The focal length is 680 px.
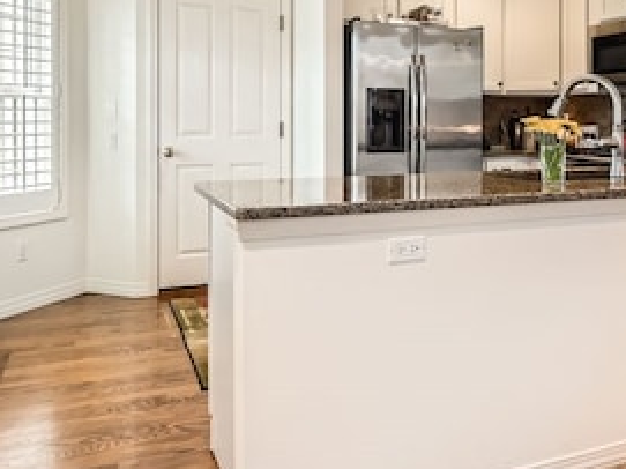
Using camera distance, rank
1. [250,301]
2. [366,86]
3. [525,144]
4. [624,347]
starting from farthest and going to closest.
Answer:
[525,144] → [366,86] → [624,347] → [250,301]

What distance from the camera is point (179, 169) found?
4701mm

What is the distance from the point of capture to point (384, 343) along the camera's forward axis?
1953 mm

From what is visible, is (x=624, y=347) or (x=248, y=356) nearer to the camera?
(x=248, y=356)

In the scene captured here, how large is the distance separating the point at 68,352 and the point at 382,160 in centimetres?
197

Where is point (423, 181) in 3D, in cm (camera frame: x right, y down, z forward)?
(40, -19, 238)

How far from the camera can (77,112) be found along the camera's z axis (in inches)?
182

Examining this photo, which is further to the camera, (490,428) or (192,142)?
(192,142)

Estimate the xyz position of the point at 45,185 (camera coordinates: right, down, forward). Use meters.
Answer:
(-1.66, -0.33, 4.55)

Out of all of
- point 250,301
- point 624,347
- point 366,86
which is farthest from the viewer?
point 366,86

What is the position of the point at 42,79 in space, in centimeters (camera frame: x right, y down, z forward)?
(-166, -98, 440)

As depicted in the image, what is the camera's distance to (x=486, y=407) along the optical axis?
6.87ft

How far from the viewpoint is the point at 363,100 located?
4100 mm

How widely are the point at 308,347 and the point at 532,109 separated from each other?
3.88 m

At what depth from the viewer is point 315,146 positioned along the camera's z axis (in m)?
4.26

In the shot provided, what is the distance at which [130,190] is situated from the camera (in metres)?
4.66

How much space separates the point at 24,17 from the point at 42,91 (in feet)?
1.50

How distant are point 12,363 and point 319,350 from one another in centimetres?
220

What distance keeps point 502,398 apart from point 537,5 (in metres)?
3.50

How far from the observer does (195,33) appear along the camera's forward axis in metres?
4.58

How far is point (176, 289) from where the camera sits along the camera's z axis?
4.84 meters

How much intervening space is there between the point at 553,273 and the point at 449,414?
1.72 feet

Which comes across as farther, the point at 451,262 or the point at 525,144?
the point at 525,144
